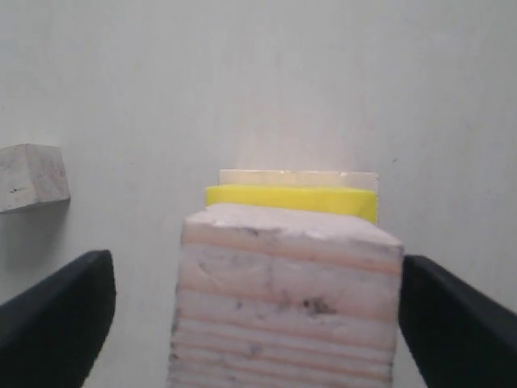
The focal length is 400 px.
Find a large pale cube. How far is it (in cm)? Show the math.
Pixel: (287, 293)
Edge pixels: (176, 293), (396, 311)
Apparent size = √((396 − 176)² + (311 − 293)²) = 221 px
Real size ≈ 4.9 cm
Distance from the camera = focal length × real size ÷ apparent size = 400 × 4.9 ÷ 221 = 8.9 cm
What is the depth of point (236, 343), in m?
0.09
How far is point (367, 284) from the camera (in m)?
0.09
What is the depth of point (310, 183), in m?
0.20
